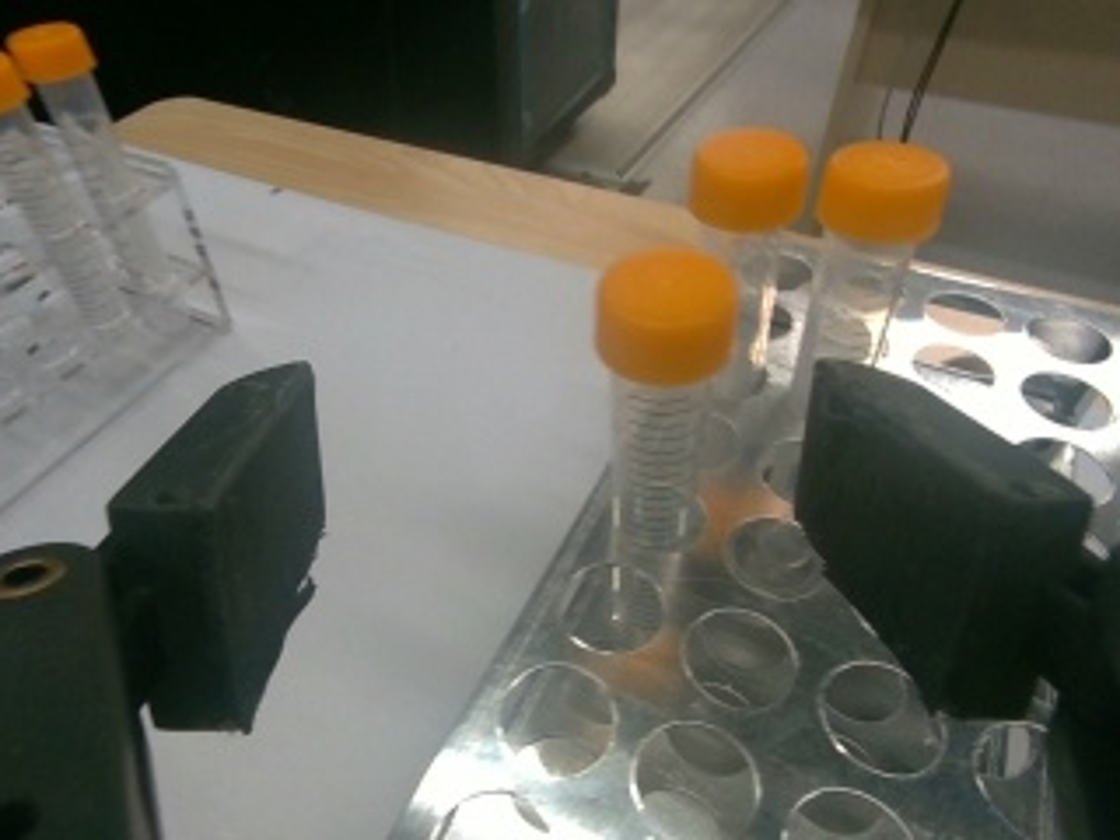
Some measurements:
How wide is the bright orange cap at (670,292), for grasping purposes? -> 1.9 cm
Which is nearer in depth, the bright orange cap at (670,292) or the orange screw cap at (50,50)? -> the bright orange cap
